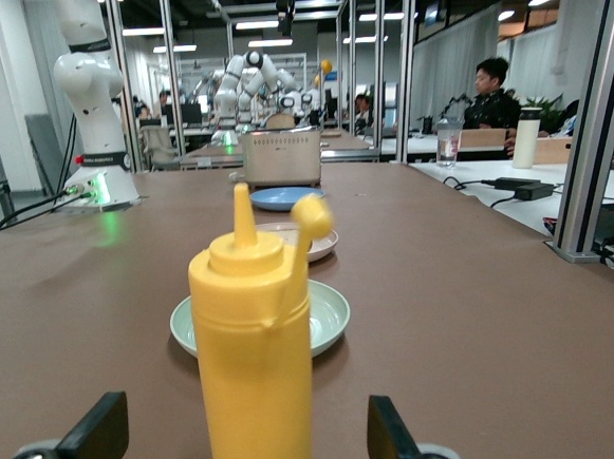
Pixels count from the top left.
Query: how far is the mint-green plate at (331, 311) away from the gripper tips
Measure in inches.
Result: It's 12.6 inches.
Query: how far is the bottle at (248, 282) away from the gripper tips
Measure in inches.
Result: It's 2.0 inches.
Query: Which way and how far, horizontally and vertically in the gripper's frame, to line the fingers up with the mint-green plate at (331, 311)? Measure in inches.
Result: The gripper should go 3.0 inches right and 1.7 inches down.
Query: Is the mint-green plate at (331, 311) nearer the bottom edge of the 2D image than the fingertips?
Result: No.
